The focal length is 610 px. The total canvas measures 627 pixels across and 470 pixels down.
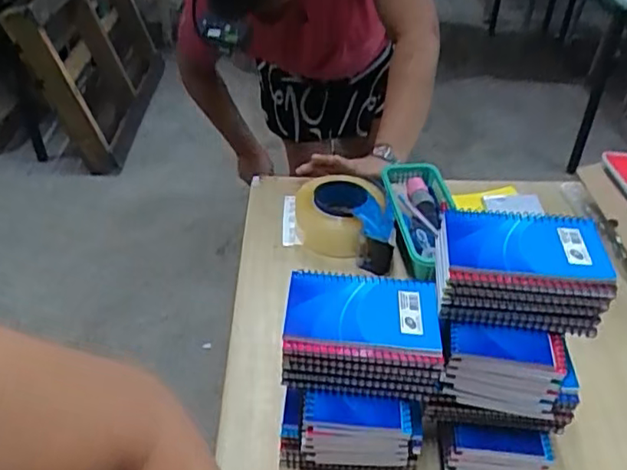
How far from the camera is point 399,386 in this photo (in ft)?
1.694

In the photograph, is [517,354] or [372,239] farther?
[372,239]

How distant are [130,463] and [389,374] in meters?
0.254

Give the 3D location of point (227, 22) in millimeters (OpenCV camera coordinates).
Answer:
(-137, -339, 974)

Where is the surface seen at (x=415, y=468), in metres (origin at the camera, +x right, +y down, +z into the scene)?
(0.100, 0.229, 0.599)

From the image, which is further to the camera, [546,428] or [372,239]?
[372,239]

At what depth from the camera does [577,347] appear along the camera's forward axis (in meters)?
0.690

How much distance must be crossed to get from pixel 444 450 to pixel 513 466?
64mm

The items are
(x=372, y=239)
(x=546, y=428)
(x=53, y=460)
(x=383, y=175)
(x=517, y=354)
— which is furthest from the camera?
(x=383, y=175)

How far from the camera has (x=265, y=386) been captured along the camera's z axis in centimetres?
68.9

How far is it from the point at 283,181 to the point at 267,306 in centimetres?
29.1

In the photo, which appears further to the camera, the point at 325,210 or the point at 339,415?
the point at 325,210

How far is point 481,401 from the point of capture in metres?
0.529

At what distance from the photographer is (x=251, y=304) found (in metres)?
0.819

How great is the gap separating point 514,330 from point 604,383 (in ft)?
0.754

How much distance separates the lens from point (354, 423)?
510 millimetres

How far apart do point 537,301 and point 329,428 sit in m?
0.201

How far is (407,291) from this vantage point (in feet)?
1.819

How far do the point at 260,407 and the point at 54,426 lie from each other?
1.397 feet

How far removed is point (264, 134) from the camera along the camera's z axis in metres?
1.958

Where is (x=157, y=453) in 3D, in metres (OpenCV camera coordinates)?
(-0.079, 0.111, 0.310)

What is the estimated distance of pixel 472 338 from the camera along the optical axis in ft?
1.676

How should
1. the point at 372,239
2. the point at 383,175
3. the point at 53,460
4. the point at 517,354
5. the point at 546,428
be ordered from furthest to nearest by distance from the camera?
the point at 383,175
the point at 372,239
the point at 546,428
the point at 517,354
the point at 53,460
